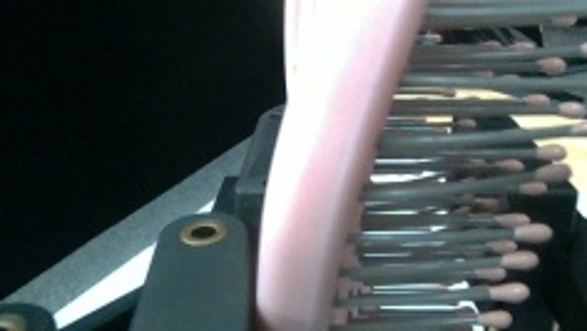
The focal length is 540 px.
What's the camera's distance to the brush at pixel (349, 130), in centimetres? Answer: 5.4 centimeters.
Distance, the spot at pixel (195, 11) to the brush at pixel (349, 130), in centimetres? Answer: 117.4 centimeters.
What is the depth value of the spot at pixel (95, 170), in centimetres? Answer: 117.7 centimeters.
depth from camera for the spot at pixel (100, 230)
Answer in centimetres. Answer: 124.7 centimeters.
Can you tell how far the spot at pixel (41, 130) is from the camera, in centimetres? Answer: 107.2 centimeters.
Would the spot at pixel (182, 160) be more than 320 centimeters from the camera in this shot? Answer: No.
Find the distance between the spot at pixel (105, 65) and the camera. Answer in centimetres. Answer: 109.3 centimeters.
